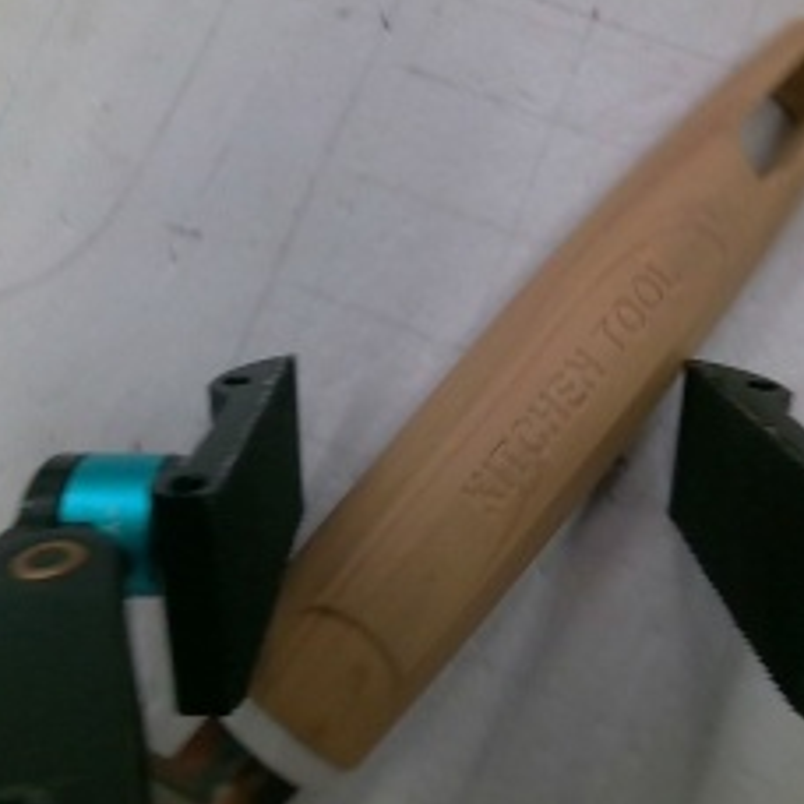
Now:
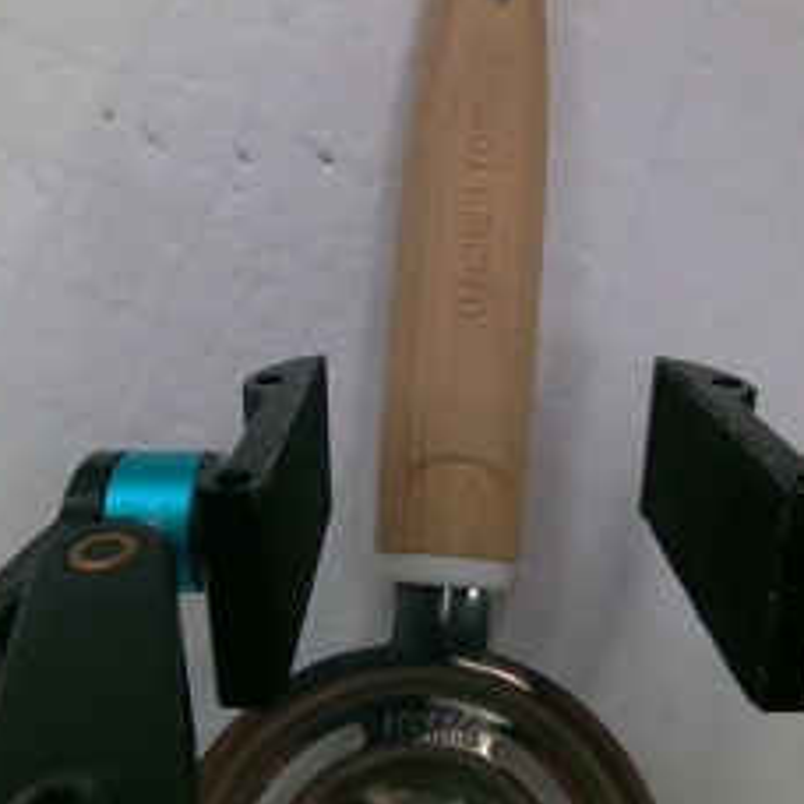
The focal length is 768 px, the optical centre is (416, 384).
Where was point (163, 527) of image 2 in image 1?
on the gripper
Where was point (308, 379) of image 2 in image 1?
on the gripper
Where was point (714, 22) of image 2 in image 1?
out of view
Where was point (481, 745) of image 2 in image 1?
out of view
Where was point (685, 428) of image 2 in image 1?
on the gripper
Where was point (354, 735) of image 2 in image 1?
out of view
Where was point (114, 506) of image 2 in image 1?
on the gripper
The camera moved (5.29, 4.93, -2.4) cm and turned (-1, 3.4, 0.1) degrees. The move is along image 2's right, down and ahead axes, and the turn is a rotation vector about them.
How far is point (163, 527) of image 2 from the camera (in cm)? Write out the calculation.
Same point in image 1: it moves with the camera, so can't triangulate
Depth ≈ 7.5 cm
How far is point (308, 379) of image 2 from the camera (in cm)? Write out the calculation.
Same point in image 1: it moves with the camera, so can't triangulate
Depth ≈ 9.4 cm
